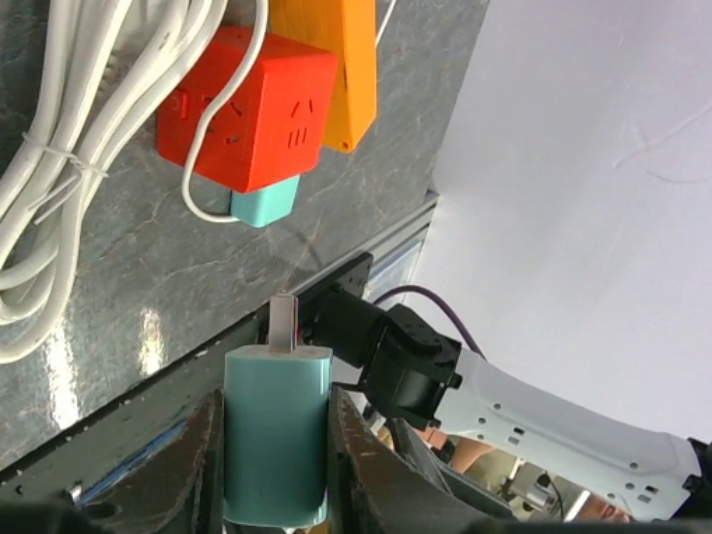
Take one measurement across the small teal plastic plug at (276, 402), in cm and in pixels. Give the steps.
Actual span: about 5.9 cm
Endpoints: (272, 525), (280, 295)
Span in the image = sqrt((280 - 272)^2 + (525 - 295)^2) = 230 px
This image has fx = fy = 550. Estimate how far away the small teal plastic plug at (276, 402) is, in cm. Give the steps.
Distance from the camera = focal length * actual span / span in the image = 550 * 5.9 / 230 = 14.1 cm
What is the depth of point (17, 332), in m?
0.252
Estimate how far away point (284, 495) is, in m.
0.133
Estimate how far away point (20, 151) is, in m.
0.193
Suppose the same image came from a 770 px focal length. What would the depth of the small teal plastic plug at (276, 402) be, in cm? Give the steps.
Distance from the camera = focal length * actual span / span in the image = 770 * 5.9 / 230 = 19.8 cm
